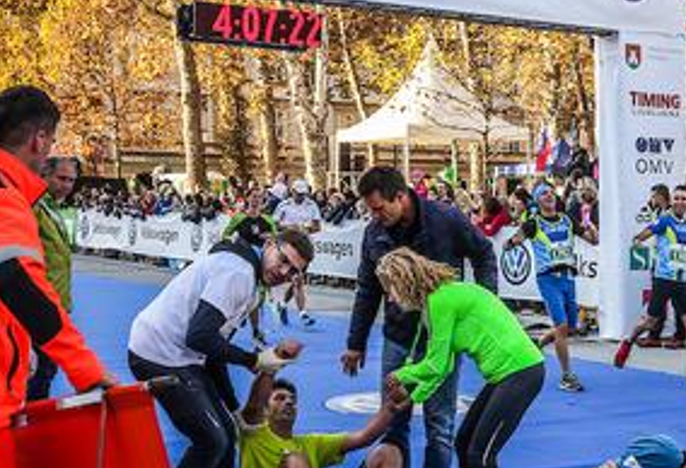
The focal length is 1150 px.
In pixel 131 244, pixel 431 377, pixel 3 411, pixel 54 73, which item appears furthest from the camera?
pixel 54 73

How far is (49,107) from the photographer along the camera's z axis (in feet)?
13.2

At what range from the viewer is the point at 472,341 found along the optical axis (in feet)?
17.9

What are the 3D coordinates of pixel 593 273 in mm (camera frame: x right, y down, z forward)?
(3606, 572, 16308)

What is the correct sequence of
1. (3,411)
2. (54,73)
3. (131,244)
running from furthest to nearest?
(54,73) > (131,244) > (3,411)

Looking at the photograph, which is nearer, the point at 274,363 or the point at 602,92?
the point at 274,363

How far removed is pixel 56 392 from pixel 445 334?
699 centimetres

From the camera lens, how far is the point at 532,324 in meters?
16.1

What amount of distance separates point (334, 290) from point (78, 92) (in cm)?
3260

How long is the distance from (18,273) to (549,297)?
9.22m

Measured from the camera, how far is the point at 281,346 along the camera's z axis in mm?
5594

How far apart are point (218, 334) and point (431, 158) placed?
7258cm

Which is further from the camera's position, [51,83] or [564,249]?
[51,83]

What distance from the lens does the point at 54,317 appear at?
3.59 meters

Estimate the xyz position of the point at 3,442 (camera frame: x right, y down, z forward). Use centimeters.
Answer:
(-102, 64, 370)

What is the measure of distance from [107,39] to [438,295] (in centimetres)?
4851

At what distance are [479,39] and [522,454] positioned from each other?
26.5 metres

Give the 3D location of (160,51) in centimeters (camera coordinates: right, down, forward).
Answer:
(-598, -611, 4045)

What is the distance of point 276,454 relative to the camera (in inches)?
232

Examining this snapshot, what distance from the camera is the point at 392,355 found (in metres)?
6.47

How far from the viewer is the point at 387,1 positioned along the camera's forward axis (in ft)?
37.8

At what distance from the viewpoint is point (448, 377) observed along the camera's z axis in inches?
230

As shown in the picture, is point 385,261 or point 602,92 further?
point 602,92
